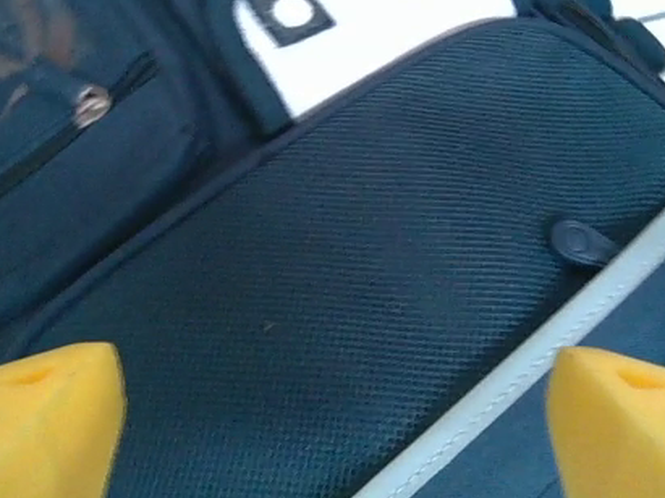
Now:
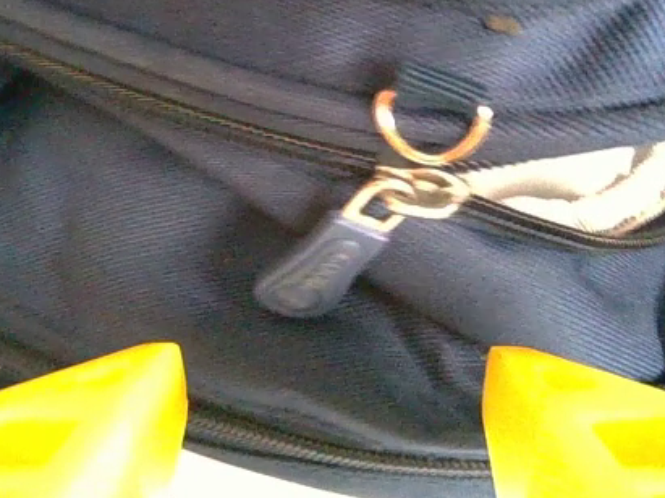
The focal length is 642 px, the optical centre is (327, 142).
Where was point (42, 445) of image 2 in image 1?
on the gripper
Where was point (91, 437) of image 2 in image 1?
on the gripper
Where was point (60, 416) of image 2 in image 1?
on the gripper
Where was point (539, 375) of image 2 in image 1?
on the gripper
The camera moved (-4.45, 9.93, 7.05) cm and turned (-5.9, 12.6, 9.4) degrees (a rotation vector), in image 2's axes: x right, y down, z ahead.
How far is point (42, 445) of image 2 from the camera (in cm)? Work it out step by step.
Same point in image 1: it moves with the camera, so can't triangulate
Depth ≈ 7.2 cm
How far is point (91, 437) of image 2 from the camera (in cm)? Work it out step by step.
Same point in image 1: it moves with the camera, so can't triangulate
Depth ≈ 6.5 cm
